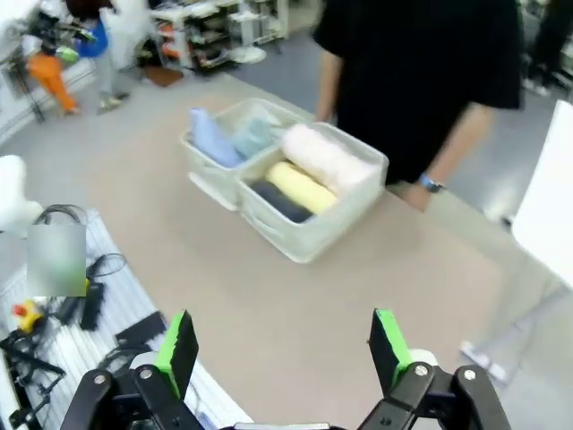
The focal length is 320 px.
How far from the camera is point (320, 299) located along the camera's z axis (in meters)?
0.645

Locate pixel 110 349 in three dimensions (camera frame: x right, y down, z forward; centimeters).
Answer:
(-46.9, 33.9, 73.2)

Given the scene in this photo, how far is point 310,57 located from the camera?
3177 mm

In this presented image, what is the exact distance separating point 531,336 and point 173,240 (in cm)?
182.4

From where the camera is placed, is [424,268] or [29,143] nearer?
[424,268]

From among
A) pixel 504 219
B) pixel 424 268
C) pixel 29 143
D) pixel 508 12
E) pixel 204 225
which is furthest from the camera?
pixel 29 143

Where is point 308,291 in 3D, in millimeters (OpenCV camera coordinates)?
(45, 142, 657)

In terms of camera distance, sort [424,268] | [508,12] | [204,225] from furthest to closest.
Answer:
[204,225], [424,268], [508,12]

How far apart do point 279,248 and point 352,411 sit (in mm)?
371

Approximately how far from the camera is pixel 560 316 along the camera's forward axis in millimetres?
1374

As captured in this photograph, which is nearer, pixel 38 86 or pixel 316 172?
pixel 316 172

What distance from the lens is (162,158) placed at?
3.108 ft

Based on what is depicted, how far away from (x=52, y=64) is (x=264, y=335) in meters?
3.508

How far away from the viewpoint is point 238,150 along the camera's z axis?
2.908 ft

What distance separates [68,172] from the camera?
231.6 centimetres

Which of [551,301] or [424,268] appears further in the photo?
[551,301]

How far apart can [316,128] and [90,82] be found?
13.165ft

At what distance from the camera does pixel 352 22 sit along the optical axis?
646 mm

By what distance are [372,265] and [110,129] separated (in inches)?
111.15

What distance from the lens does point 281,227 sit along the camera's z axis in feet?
2.085

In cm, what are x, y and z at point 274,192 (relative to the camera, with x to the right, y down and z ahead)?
(-2.7, -6.7, 71.3)

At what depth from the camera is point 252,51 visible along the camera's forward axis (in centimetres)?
316.2

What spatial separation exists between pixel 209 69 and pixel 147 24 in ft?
4.549
